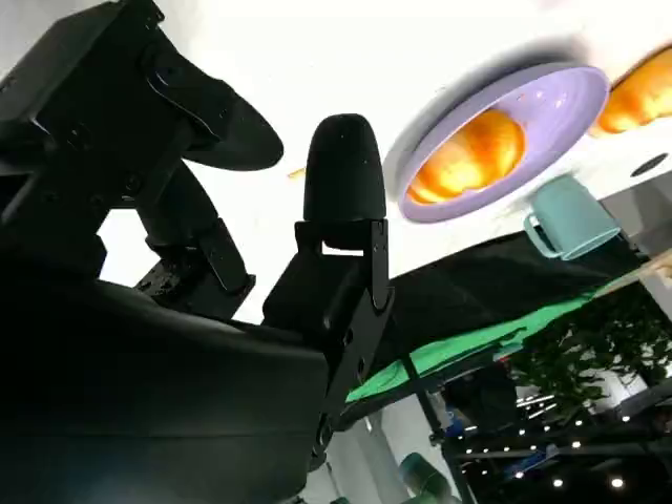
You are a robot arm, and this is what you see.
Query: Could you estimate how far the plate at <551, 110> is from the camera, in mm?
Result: approx. 366 mm
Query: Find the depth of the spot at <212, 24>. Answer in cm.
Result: approx. 18.3 cm
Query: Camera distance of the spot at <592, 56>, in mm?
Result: approx. 324 mm
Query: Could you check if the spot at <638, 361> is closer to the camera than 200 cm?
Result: no
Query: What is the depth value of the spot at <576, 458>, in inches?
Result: approx. 185.1 in
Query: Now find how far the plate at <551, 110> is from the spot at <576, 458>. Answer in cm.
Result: approx. 562.1 cm
